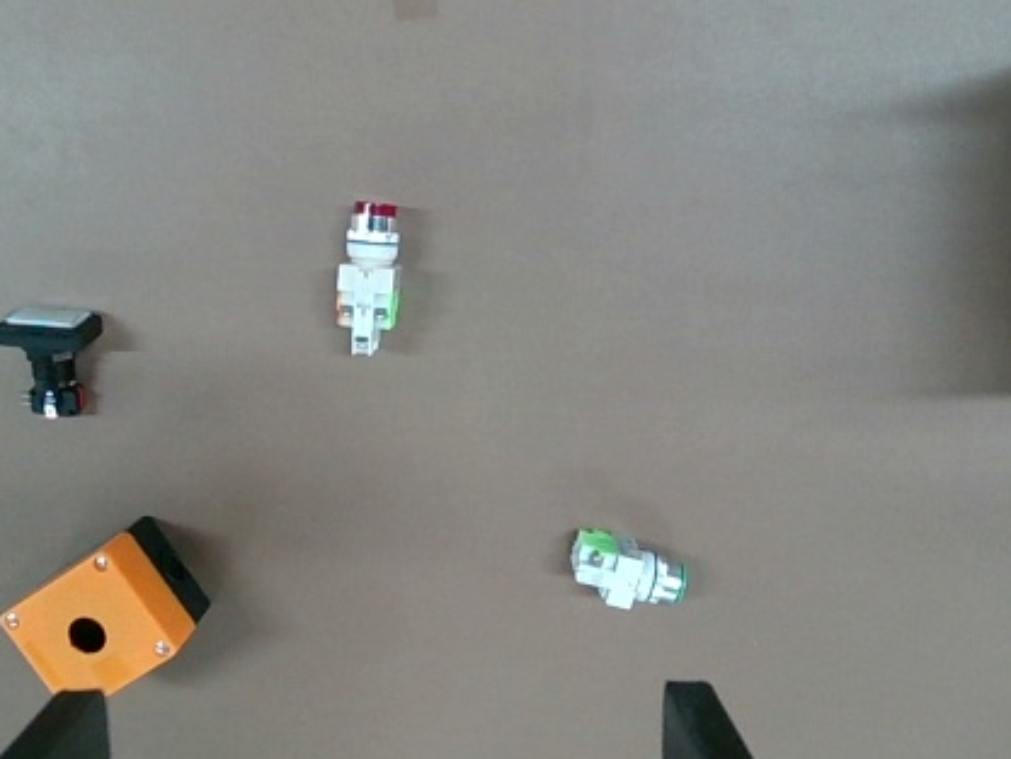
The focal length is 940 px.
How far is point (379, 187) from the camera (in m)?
0.533
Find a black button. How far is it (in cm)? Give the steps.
Location: (52, 360)
Endpoints: (48, 309), (48, 415)
Span in the image = 415 − 309 = 106 px
Real span ≈ 6.3 cm
Depth = focal length × real span ÷ span in the image = 940 × 6.3 ÷ 106 = 55.9 cm
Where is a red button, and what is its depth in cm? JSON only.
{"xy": [369, 275], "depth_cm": 50.7}
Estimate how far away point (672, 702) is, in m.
0.142
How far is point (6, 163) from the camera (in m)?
0.543
